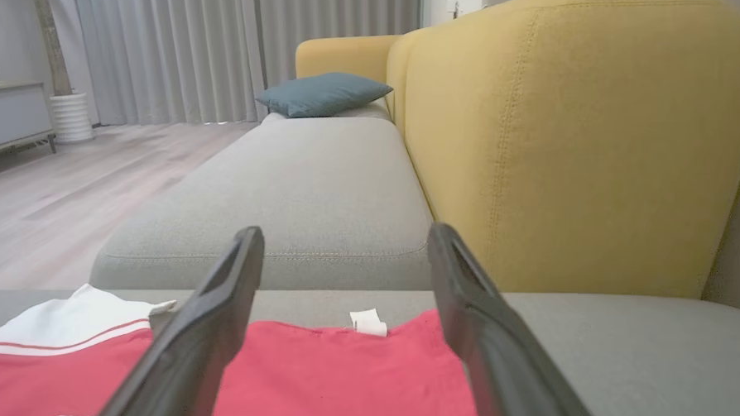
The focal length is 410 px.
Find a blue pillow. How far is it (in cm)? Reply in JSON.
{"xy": [323, 95], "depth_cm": 166.2}
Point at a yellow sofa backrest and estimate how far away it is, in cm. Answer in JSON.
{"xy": [576, 99], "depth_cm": 43.5}
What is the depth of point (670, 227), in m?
0.472
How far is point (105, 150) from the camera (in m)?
2.902
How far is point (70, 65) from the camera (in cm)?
343.0
